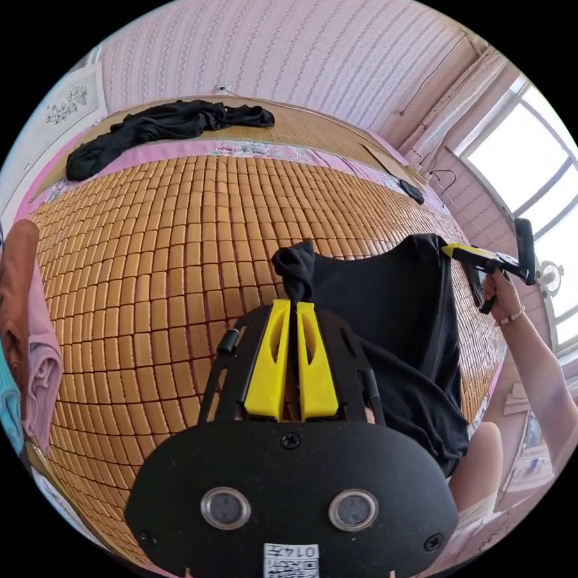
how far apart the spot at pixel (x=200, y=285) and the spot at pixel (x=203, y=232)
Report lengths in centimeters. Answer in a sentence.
The direct distance between the spot at pixel (x=200, y=285) and the spot at pixel (x=203, y=232) works out to 9.3 centimeters.

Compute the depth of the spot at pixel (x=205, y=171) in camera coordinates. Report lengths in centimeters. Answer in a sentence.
The estimated depth of the spot at pixel (x=205, y=171) from the camera is 32.5 centimeters.

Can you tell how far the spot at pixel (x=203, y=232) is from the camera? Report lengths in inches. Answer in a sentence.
The spot at pixel (x=203, y=232) is at a depth of 10.2 inches.

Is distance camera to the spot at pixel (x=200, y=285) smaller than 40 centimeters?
Yep.

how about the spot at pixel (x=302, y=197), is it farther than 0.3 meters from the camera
Yep.

